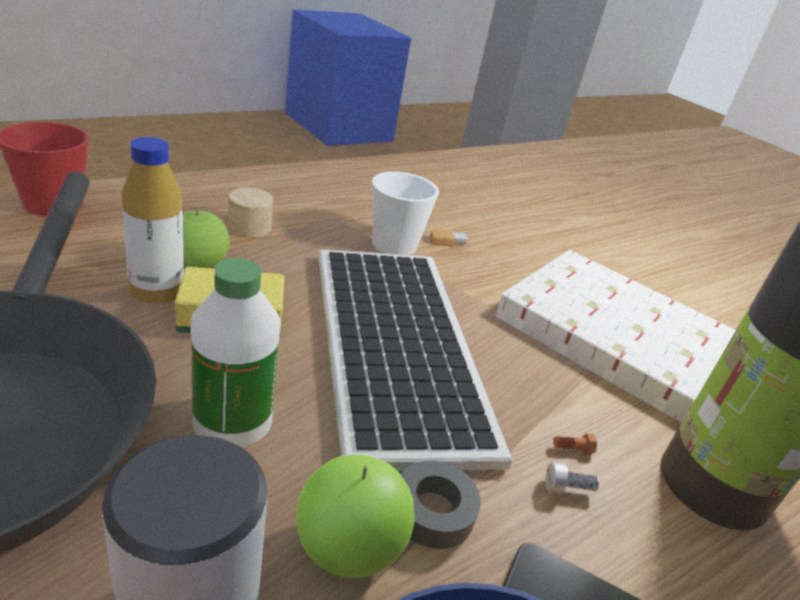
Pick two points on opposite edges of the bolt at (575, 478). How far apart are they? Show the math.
Actual size ≈ 4.0 cm
Opposite edges: (545, 478), (598, 478)
Size in pixels = 598 − 545 = 53 px
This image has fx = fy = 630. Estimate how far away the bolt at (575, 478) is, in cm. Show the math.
Depth = focal length × actual size ÷ size in pixels = 630 × 4.0 ÷ 53 = 47.5 cm
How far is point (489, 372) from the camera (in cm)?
58.6
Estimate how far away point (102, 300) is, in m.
0.575
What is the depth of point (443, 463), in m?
0.458
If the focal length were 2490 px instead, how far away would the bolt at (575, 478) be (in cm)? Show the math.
Depth = focal length × actual size ÷ size in pixels = 2490 × 4.0 ÷ 53 = 187.9 cm
